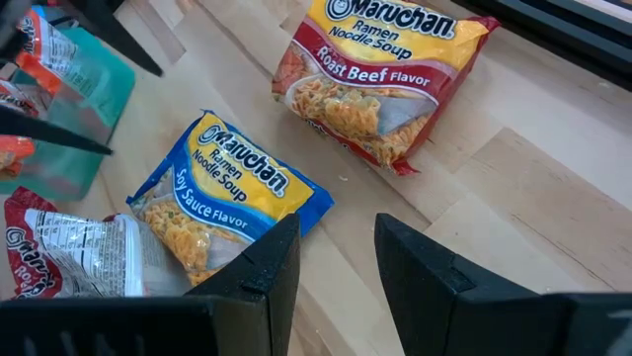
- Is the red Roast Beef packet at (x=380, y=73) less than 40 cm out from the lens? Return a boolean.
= True
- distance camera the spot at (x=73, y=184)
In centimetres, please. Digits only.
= 34.7
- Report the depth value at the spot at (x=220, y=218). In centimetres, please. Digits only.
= 21.8
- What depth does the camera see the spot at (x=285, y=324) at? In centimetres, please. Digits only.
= 7.7
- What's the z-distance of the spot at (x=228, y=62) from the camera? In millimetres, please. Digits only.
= 323
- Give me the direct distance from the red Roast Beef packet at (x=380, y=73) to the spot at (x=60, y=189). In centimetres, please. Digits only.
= 35.2
